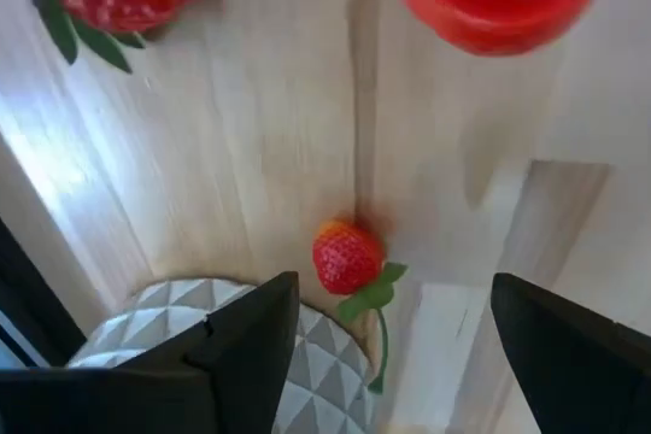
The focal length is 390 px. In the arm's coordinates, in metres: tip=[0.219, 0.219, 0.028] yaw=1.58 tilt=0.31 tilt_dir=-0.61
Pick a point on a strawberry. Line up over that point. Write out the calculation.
Strawberry: at (347, 256)
Spot straight below the gripper: (405, 236)
Gap right in the image ≈ -0.015 m
Gap up in the image ≈ 0.004 m
Image right, in the arm's axes = (cos(yaw), sin(yaw)) = (cos(1.58), sin(1.58)) = (-0.009, 1.000)
Image up, in the arm's axes = (-sin(yaw), cos(yaw)) = (-1.000, -0.009)
Move = gap right * image right + gap up * image up = -0.015 * (-0.009, 1.000) + 0.004 * (-1.000, -0.009) = (-0.004, -0.015) m
Target = tip + move = (0.219, 0.219) + (-0.004, -0.015) = (0.215, 0.204) m
Distance to move = sqrt((-0.004)^2 + (-0.015)^2) = 0.016 m
Lined up already (within 0.02 m)? 0.016 < 0.02, so yes
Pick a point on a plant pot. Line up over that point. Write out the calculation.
Plant pot: at (320, 374)
Spot straight below the gripper: (405, 236)
Gap right in the image ≈ -0.024 m
Gap up in the image ≈ -0.043 m
Image right, in the arm's axes = (cos(yaw), sin(yaw)) = (cos(1.58), sin(1.58)) = (-0.009, 1.000)
Image up, in the arm's axes = (-sin(yaw), cos(yaw)) = (-1.000, -0.009)
Move = gap right * image right + gap up * image up = -0.024 * (-0.009, 1.000) + (-0.043) * (-1.000, -0.009) = (0.043, -0.024) m
Target = tip + move = (0.219, 0.219) + (0.043, -0.024) = (0.262, 0.195) m
Distance to move = sqrt(0.043^2 + (-0.024)^2) = 0.049 m
Lined up already (within 0.02 m)? 0.049 >= 0.02, so no
